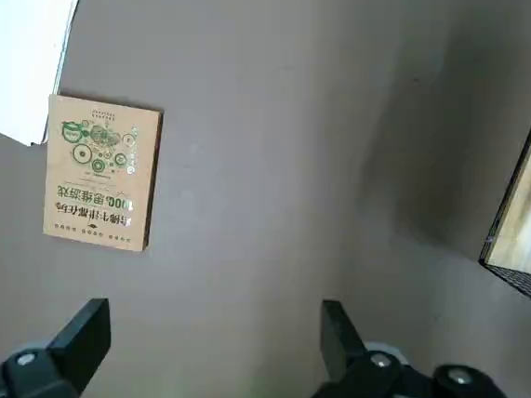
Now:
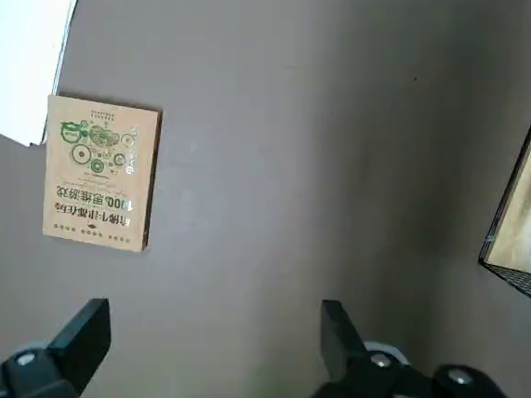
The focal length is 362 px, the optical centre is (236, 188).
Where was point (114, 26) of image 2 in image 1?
[116, 26]
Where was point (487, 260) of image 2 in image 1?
[488, 261]
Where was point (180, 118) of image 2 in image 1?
[181, 118]
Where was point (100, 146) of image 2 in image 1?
[101, 146]
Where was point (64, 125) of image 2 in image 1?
[65, 124]
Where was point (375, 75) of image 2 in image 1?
[376, 76]
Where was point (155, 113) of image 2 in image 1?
[156, 113]
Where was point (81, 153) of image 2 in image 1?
[82, 153]
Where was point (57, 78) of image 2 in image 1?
[58, 78]
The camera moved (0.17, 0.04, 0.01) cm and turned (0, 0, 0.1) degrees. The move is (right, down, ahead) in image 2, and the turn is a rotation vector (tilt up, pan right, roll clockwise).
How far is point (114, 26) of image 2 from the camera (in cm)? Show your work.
Same point in image 1: (116, 26)
Lens distortion: small
Corrected for the turn = (116, 26) rotated by (0, 0, -0.1) degrees = (116, 26)
Parallax in x = 116 - 114 = 2 px, too small to triangulate
Estimated depth ~ 53.8 cm
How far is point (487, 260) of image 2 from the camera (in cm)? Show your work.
Same point in image 1: (488, 261)
Lens distortion: small
Corrected for the turn = (488, 261) rotated by (0, 0, -0.1) degrees = (488, 261)
Parallax in x = 488 - 487 = 1 px, too small to triangulate
Estimated depth ~ 56.7 cm
